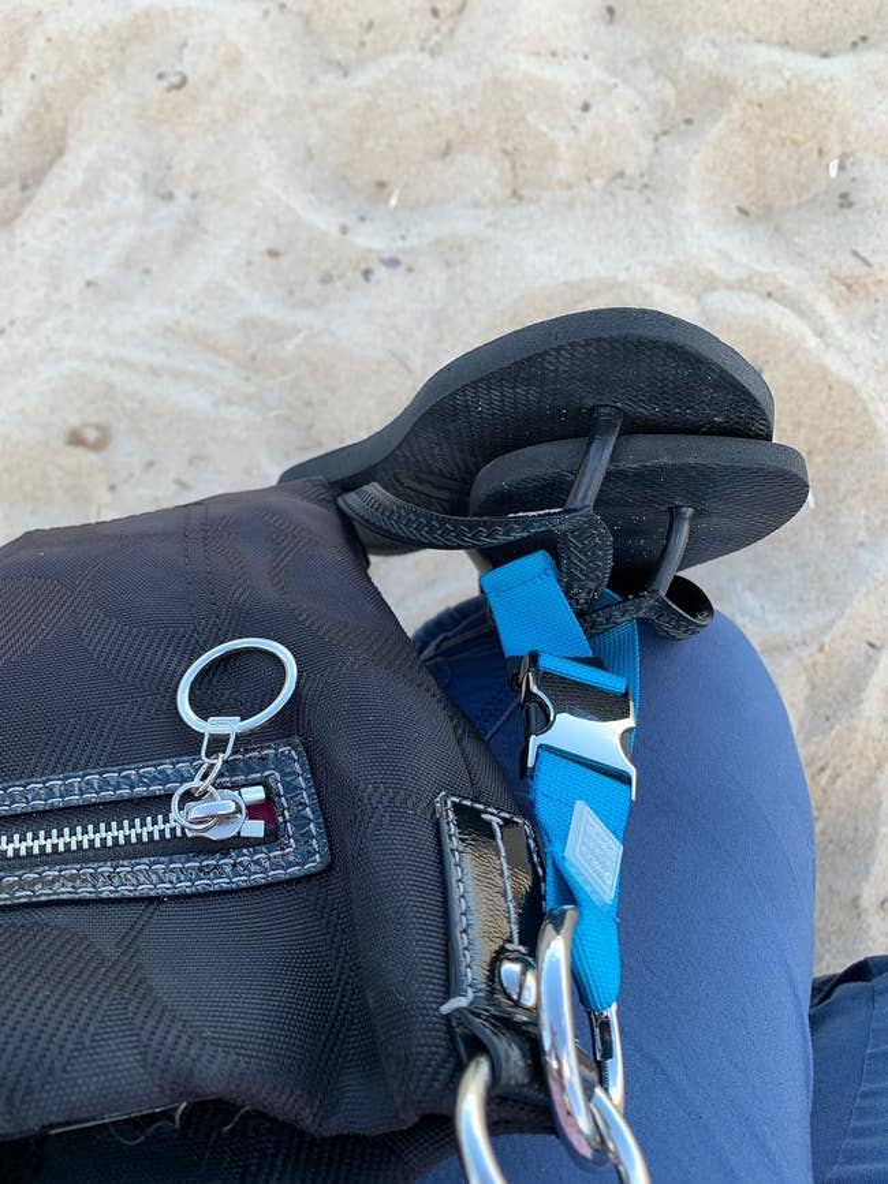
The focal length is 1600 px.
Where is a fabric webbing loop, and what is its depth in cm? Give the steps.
Location: (571, 765)
Edge pixels: (543, 552), (608, 1007)
Size in pixels = √((608 − 543)² + (1007 − 552)²) = 460 px
True size ≈ 15.3 cm
Distance = focal length × true size ÷ size in pixels = 1600 × 15.3 ÷ 460 = 53.2 cm
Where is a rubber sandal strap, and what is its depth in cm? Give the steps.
Location: (492, 534)
Edge pixels: (339, 504), (609, 559)
Size in pixels = √((609 − 339)² + (559 − 504)²) = 276 px
True size ≈ 9.9 cm
Distance = focal length × true size ÷ size in pixels = 1600 × 9.9 ÷ 276 = 57.4 cm
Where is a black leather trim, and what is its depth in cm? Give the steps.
Location: (492, 934)
Edge pixels: (481, 803), (503, 1090)
Size in pixels = √((503 − 481)² + (1090 − 803)²) = 288 px
True size ≈ 8.5 cm
Distance = focal length × true size ÷ size in pixels = 1600 × 8.5 ÷ 288 = 47.2 cm
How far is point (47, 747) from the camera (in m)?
0.50
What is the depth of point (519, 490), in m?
0.57
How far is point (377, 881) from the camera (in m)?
0.48
